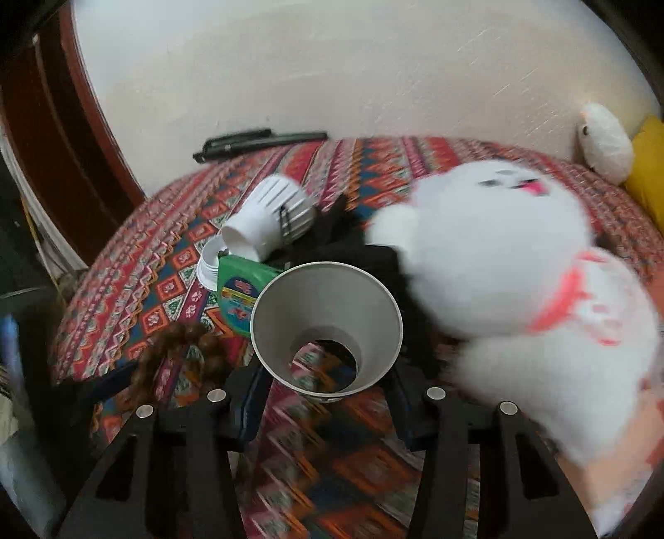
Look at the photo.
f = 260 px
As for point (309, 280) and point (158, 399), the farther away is point (158, 399).
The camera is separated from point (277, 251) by 17.9cm.
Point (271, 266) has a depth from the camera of 16.6cm.
